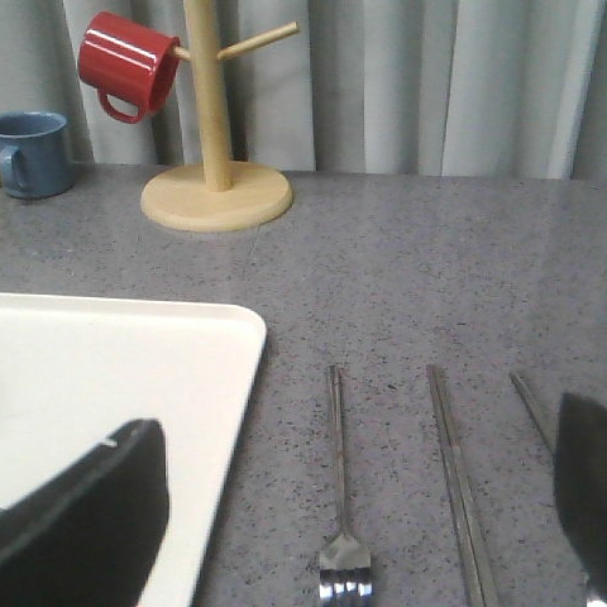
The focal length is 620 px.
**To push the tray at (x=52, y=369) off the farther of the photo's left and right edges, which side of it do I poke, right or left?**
Left.

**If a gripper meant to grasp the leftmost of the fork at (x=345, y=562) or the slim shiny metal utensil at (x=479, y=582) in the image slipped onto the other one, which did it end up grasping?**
The slim shiny metal utensil.

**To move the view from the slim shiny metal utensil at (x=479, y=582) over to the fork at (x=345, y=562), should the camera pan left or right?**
Left.

